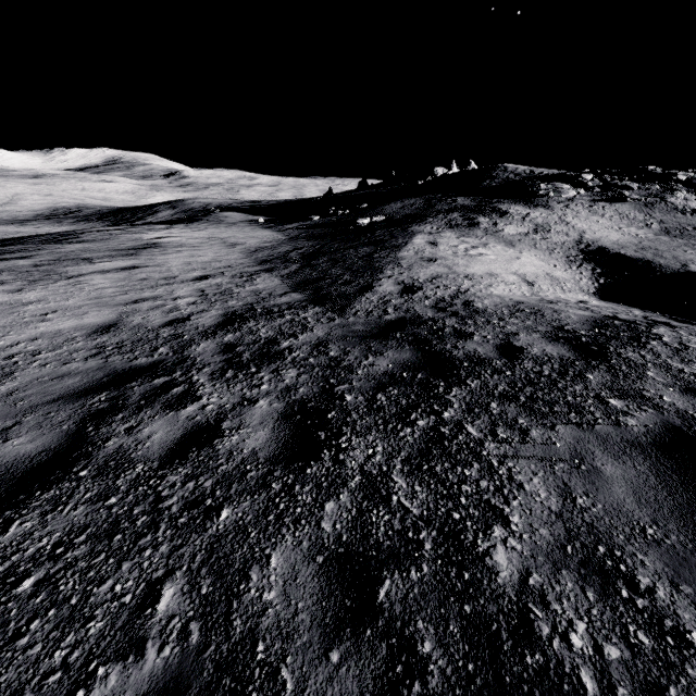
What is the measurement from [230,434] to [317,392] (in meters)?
1.08

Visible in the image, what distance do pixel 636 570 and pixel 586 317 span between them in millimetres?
5390

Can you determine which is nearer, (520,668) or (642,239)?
(520,668)

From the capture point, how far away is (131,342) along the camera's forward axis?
567 centimetres

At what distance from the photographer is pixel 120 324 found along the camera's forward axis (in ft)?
21.2

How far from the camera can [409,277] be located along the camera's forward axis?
29.7ft

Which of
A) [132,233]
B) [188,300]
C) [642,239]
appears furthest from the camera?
[132,233]

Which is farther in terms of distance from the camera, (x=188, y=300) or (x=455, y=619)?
(x=188, y=300)

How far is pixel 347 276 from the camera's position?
376 inches

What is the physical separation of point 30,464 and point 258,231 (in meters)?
21.6

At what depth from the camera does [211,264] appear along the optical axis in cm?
1195

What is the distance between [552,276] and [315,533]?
12032 mm

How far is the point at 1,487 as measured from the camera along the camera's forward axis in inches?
107

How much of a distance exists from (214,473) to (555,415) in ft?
10.3

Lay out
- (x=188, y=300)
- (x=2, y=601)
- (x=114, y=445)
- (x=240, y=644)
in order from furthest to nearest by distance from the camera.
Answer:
1. (x=188, y=300)
2. (x=114, y=445)
3. (x=2, y=601)
4. (x=240, y=644)

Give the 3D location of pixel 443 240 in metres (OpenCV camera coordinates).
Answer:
(3.88, -4.36, 14.17)

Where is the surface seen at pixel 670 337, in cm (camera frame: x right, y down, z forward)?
(481, -15, 519)

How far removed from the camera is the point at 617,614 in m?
1.73

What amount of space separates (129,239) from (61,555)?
17.5 meters

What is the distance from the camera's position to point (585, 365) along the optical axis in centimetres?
436

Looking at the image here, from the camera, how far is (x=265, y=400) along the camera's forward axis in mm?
3867

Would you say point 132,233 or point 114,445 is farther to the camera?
point 132,233

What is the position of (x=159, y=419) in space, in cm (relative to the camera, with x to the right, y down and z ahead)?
(-194, 73, 357)
